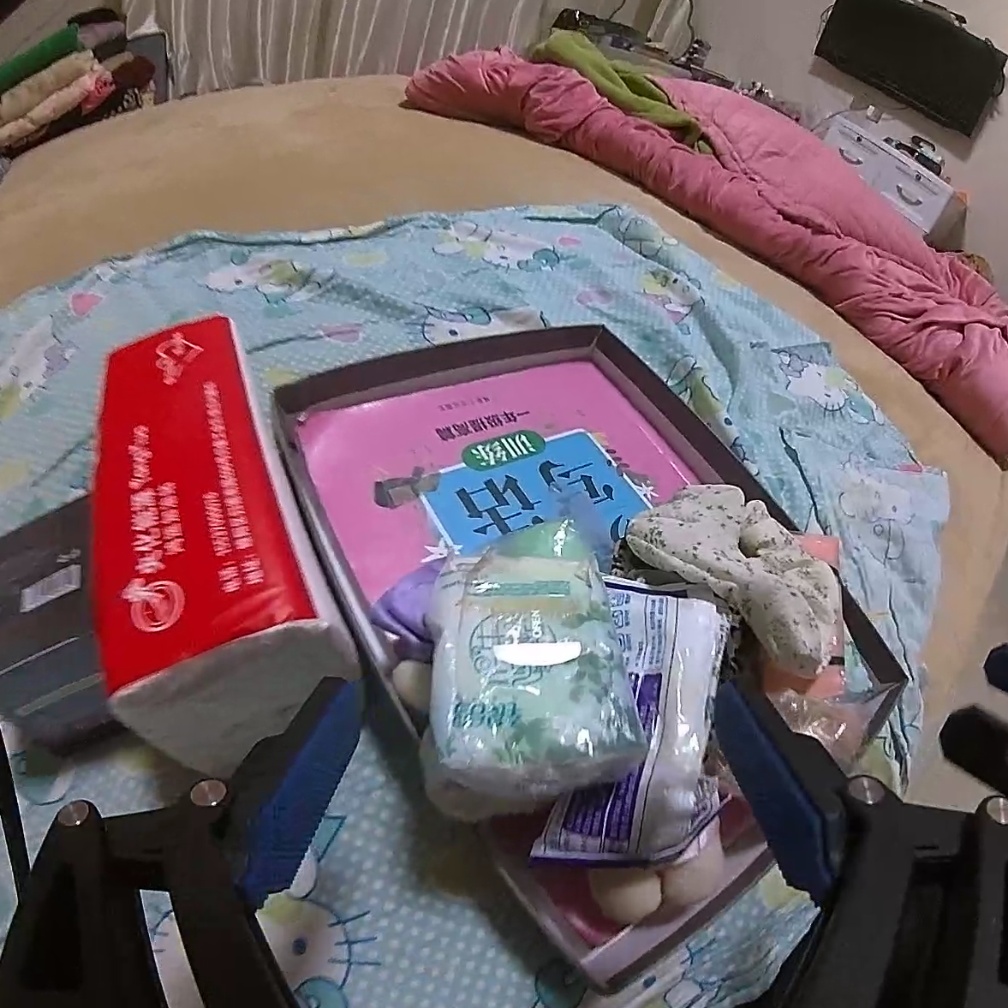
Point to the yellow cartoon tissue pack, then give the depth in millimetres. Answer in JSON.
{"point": null, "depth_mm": null}

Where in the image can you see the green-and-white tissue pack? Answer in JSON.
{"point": [530, 671]}

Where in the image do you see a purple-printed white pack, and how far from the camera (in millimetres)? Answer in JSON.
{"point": [659, 730], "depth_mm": 145}

